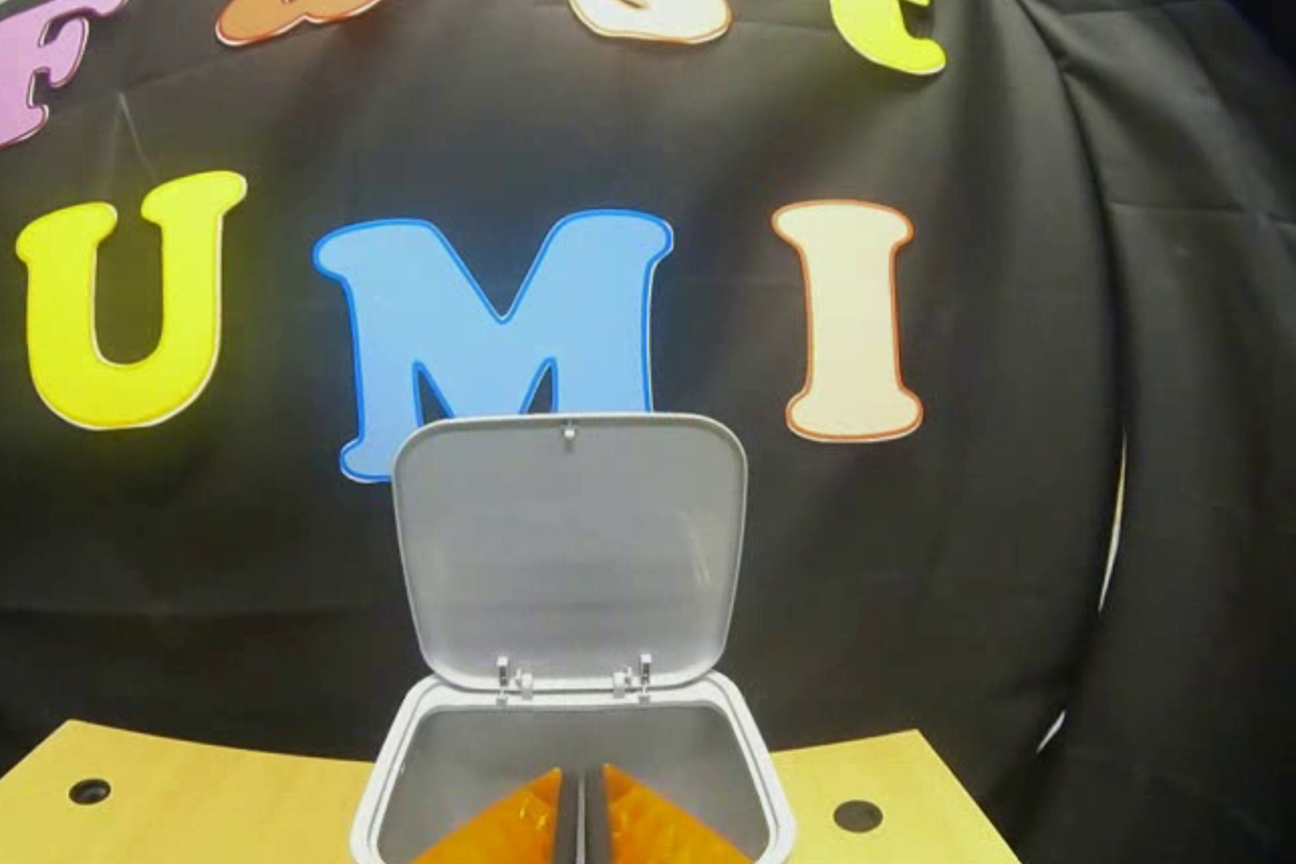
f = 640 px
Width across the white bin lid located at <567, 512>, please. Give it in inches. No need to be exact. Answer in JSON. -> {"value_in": 8}
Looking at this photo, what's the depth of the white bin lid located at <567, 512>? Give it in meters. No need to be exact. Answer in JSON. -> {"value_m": 0.35}
